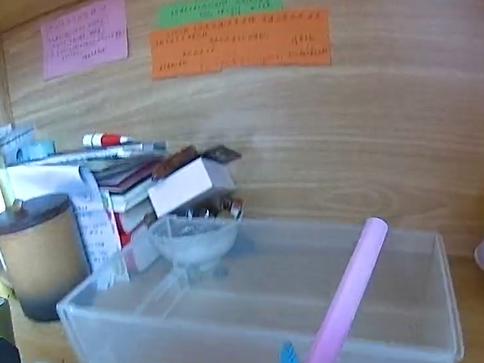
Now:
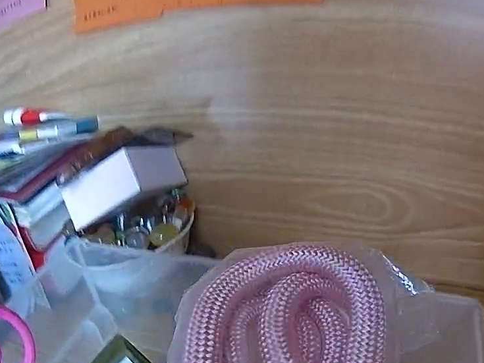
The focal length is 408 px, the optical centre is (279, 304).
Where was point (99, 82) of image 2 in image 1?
[169, 116]
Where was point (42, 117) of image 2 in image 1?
[122, 140]
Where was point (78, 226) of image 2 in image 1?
[159, 215]
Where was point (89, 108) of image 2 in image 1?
[158, 135]
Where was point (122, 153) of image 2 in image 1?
[199, 161]
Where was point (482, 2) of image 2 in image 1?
[431, 58]
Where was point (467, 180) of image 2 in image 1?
[430, 177]
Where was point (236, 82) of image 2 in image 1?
[273, 118]
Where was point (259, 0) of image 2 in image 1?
[289, 63]
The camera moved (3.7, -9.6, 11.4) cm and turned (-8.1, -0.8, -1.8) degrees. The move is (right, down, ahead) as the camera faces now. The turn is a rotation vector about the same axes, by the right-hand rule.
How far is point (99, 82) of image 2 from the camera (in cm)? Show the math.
In image 1: (169, 116)
Lens distortion: too large to triangulate
Depth: about 28.5 cm
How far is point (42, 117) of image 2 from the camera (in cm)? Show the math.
In image 1: (122, 140)
Lens distortion: too large to triangulate
Depth: about 29.5 cm
